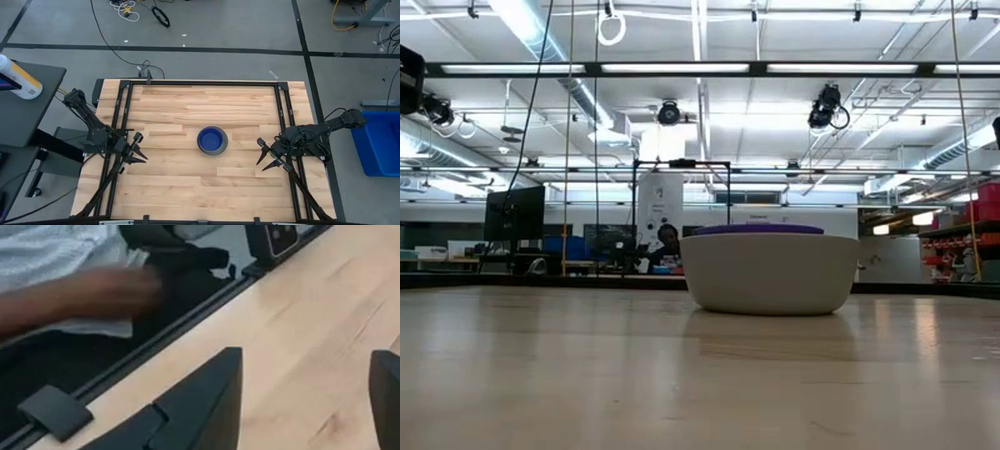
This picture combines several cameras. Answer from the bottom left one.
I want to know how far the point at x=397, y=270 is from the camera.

39.1 centimetres

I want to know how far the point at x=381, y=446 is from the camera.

9.4 centimetres

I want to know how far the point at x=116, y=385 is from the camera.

35.7 centimetres

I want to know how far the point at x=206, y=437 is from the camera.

7.3 centimetres

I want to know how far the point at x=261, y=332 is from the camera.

36.7 centimetres

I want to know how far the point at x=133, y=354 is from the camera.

38.3 centimetres

